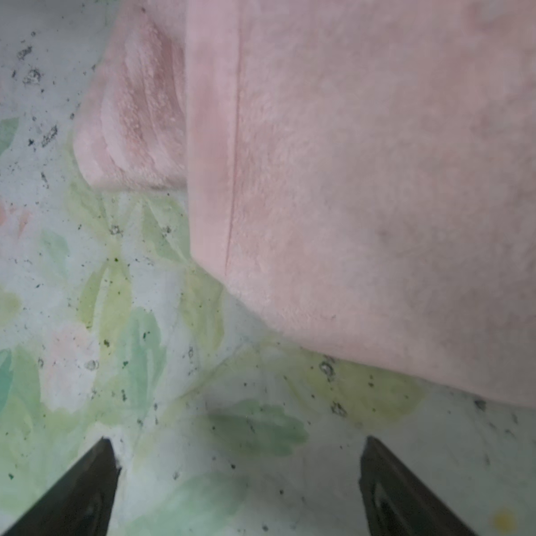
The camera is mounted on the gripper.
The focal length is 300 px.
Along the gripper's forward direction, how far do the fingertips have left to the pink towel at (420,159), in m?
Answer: 0.024 meters
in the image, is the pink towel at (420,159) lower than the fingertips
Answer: no
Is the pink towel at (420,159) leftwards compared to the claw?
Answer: no
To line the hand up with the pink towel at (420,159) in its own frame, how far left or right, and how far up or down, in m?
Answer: right by 0.050 meters, up by 0.079 meters
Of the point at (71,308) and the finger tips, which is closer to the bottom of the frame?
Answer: the finger tips
